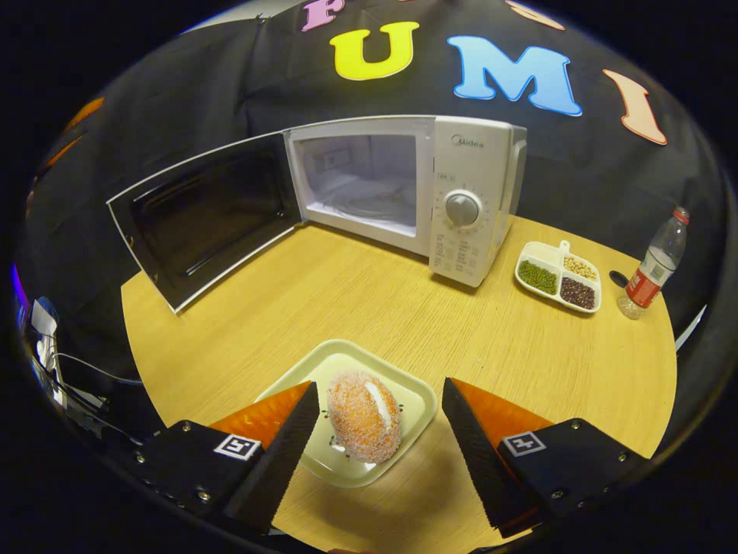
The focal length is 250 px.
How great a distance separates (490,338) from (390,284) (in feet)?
0.509

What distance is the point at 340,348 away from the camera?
25.5cm

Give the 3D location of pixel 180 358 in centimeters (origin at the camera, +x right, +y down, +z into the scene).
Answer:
(-27.0, 12.9, 25.4)

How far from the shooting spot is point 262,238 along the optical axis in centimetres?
43.7

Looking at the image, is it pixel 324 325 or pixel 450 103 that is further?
pixel 450 103

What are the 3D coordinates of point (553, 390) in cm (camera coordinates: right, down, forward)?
(18.9, 13.3, 17.4)

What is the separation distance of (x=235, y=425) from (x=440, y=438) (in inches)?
6.80

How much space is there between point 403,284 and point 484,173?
193 millimetres

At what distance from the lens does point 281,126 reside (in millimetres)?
729

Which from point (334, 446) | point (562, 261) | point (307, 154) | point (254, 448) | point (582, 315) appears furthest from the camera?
point (307, 154)

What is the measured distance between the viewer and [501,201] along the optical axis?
21.2cm

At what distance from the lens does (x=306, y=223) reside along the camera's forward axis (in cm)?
52.8

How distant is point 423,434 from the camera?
0.561 feet

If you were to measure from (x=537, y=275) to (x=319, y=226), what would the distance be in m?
0.426

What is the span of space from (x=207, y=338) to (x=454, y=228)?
36.1 centimetres

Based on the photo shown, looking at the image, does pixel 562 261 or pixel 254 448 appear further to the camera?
pixel 562 261

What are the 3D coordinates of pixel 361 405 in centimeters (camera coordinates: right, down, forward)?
(-0.6, 10.1, 14.9)

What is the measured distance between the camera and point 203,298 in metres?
0.350

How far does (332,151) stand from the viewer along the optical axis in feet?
1.547

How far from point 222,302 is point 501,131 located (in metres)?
0.437

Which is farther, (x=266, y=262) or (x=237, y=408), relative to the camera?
(x=266, y=262)

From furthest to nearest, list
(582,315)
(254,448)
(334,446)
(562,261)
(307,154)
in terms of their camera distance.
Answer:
(307,154) > (562,261) > (582,315) > (334,446) > (254,448)

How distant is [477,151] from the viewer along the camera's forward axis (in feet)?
0.610
